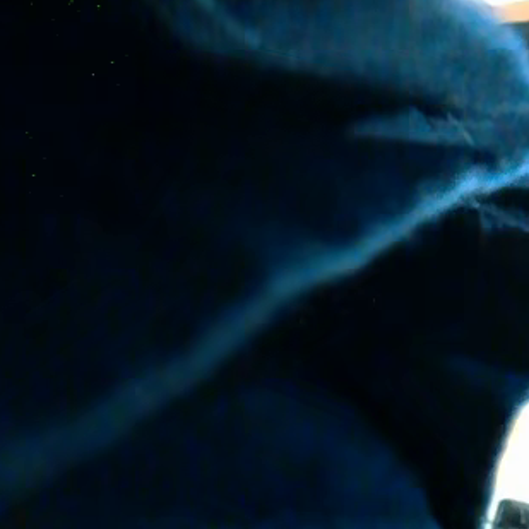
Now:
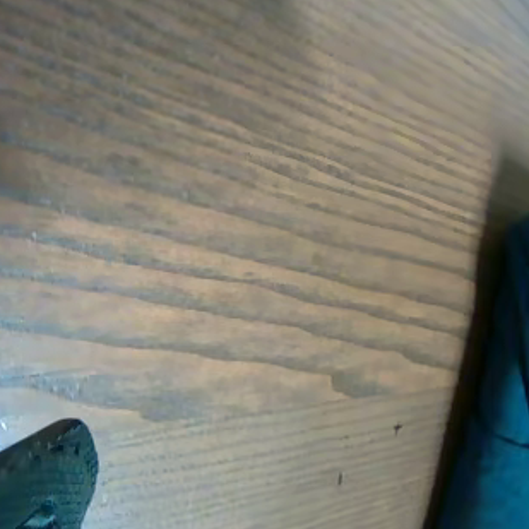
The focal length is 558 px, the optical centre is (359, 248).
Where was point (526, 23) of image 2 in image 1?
out of view
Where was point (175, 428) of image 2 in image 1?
out of view
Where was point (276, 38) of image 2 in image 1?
out of view
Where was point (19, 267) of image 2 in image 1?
out of view
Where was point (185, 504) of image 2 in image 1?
out of view
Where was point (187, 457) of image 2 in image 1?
out of view
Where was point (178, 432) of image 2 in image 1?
out of view
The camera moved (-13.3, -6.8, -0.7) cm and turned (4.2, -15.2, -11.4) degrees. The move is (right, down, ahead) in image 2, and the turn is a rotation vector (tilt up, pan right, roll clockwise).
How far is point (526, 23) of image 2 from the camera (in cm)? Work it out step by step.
In image 1: out of view, so can't triangulate
Depth by eye ≈ 30.0 cm
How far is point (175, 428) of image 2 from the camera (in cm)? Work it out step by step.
In image 1: out of view, so can't triangulate
Depth by eye ≈ 18.1 cm
